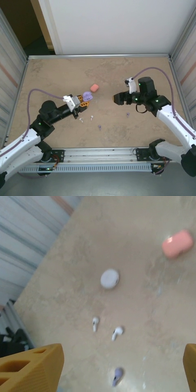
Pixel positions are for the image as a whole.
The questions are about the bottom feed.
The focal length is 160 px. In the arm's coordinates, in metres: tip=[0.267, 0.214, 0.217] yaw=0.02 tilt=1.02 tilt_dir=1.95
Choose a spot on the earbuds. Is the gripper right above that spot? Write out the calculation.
Earbuds: at (116, 332)
Spot straight below the gripper: (189, 364)
Error right in the picture ≈ -0.132 m
Error up in the picture ≈ 0.063 m
Picture right, in the arm's axes = (cos(yaw), sin(yaw)) = (cos(0.02), sin(0.02)) = (1.000, 0.020)
Picture up, in the arm's axes = (-sin(yaw), cos(yaw)) = (-0.020, 1.000)
Move = error right * picture right + error up * picture up = -0.132 * (1.000, 0.020) + 0.063 * (-0.020, 1.000) = (-0.133, 0.060) m
Target = tip + move = (0.267, 0.214) + (-0.133, 0.060) = (0.134, 0.274) m
Length of the move = sqrt((-0.133)^2 + 0.060^2) = 0.146 m
Lined up (within 0.02 m)? 0.146 >= 0.02, so no
